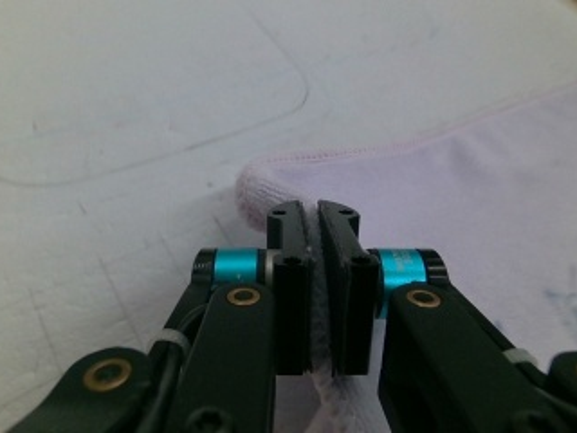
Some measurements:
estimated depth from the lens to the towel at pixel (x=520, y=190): 20 cm.
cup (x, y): Cup not visible.
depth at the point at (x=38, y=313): 10 cm.
